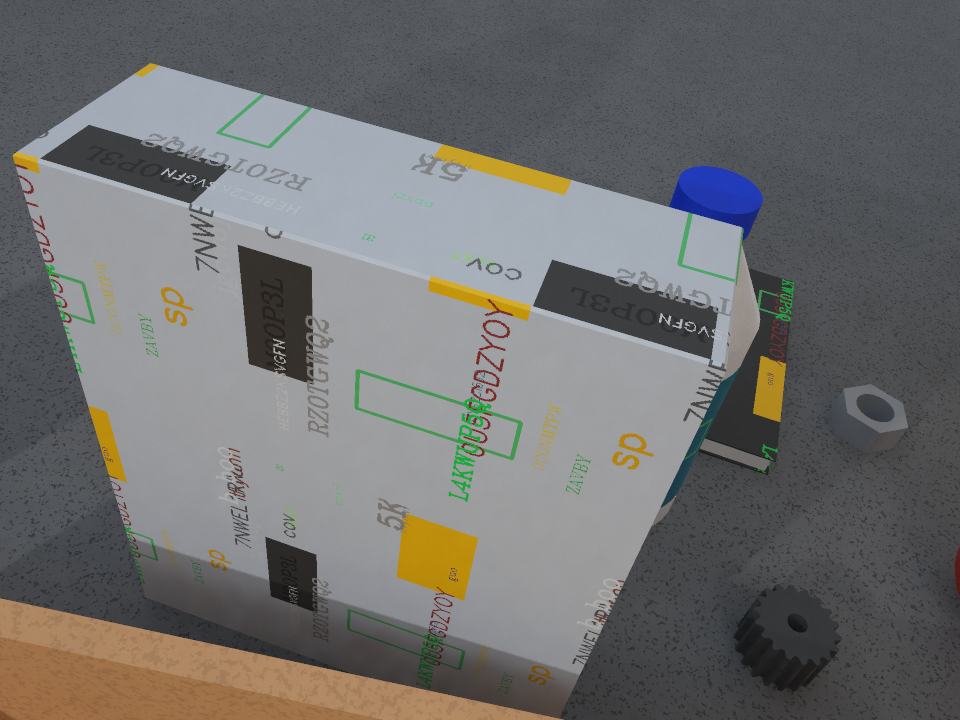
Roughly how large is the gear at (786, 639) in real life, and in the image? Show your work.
Actual span ≈ 3.9 cm
Edge pixels: (761, 675), (816, 598)
Span in pixels = sqrt((816 - 761)^2 + (675 - 598)^2) = 95 px
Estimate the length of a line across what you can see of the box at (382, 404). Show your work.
Actual span ≈ 16.6 cm
Edge pixels: (61, 315), (670, 484)
Span in pixels = sqrt((670 - 61)^2 + (484 - 315)^2) = 632 px
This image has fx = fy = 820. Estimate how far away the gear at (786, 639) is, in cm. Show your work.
Distance = focal length * actual span / span in pixels = 820 * 3.9 / 95 = 33.7 cm
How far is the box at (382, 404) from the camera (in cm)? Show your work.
Distance = focal length * actual span / span in pixels = 820 * 16.6 / 632 = 21.5 cm
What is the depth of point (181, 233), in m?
0.188
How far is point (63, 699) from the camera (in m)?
0.260
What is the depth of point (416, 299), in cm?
18.0
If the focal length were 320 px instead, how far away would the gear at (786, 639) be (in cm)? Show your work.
Distance = focal length * actual span / span in pixels = 320 * 3.9 / 95 = 13.1 cm
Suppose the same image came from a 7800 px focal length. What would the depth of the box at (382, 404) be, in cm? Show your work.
Distance = focal length * actual span / span in pixels = 7800 * 16.6 / 632 = 204.9 cm
